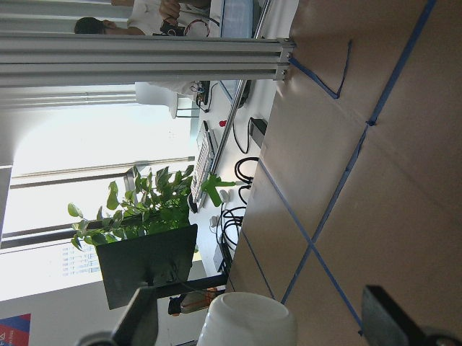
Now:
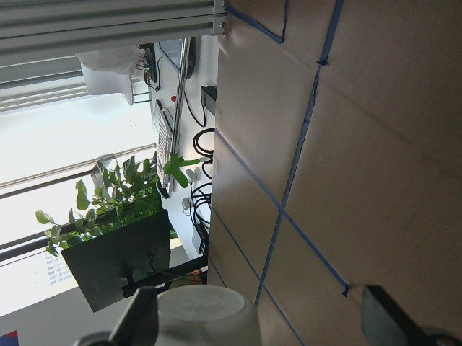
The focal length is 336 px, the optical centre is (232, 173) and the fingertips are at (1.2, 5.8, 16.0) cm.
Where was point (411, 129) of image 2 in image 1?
[443, 194]
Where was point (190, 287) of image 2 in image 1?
[244, 294]
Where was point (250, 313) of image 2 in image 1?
[292, 321]
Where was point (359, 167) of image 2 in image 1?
[391, 219]
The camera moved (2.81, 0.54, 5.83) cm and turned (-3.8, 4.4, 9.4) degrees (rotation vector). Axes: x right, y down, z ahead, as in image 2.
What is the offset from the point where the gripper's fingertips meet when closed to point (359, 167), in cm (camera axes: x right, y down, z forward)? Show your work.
Same point in image 1: (391, 219)
Lens distortion: small
With the camera's turn undone = (391, 219) rotated by (3.8, -4.4, -9.4) degrees = (363, 172)
Shift in y = 172 − 167 = 5 px, too small to triangulate
Estimated depth ≈ 37.4 cm
Right of the camera = (x − centre x) × depth / focal length = (359 − 232) × 37.4 / 336 = 14.1 cm
Down from the camera = (y − centre y) × depth / focal length = (167 − 173) × 37.4 / 336 = -0.7 cm
From the fingertips = (right, down, depth) − fingertips = (14.1, -0.7, 37.4) − (1.2, 5.8, 16.0) = (12.9, -6.5, 21.4) cm
Is that point where the fingertips would close? no
